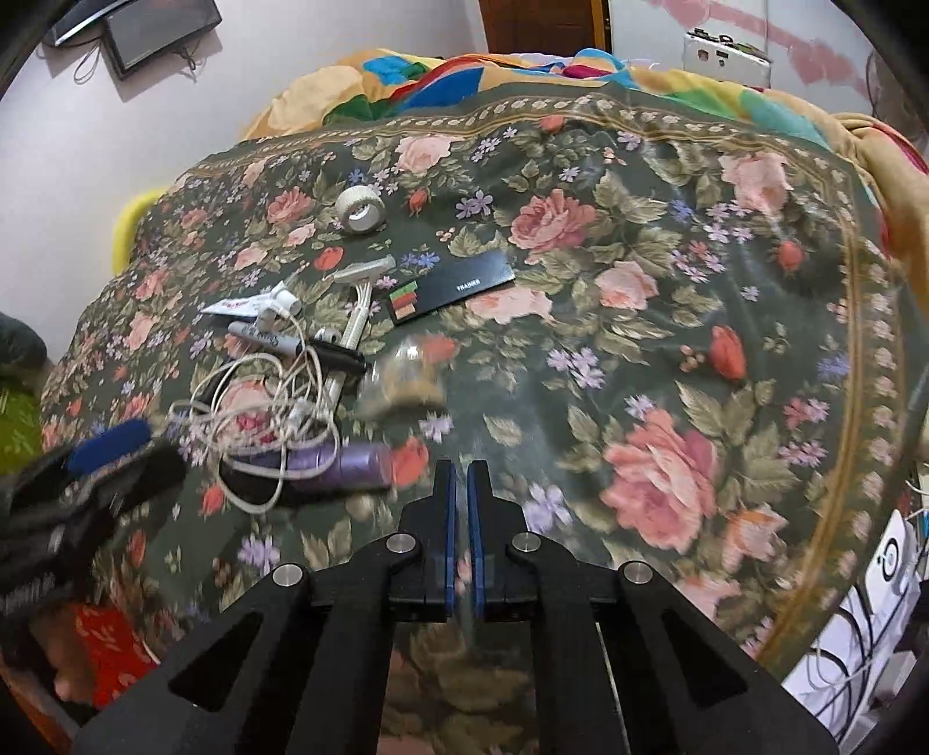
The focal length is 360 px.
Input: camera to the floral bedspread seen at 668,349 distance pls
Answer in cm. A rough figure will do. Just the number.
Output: 15
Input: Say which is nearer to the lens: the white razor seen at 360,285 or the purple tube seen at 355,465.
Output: purple tube
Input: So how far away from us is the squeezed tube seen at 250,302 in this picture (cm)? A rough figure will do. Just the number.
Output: 23
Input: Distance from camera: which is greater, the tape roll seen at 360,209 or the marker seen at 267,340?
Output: tape roll
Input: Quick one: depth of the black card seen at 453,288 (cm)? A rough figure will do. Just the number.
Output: 20
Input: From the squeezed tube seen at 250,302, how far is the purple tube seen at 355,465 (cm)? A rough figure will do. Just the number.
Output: 17
